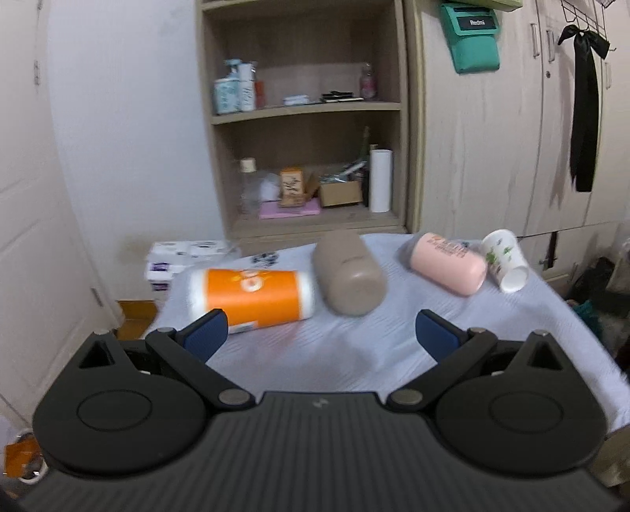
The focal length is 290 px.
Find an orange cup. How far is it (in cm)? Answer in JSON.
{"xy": [254, 299], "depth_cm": 30.9}
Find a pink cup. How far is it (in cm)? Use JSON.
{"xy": [440, 260], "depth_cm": 37.2}
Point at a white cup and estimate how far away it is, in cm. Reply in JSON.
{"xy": [508, 267], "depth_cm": 34.7}
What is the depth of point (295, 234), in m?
0.76
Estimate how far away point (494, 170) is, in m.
0.65
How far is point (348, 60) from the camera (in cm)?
80.7
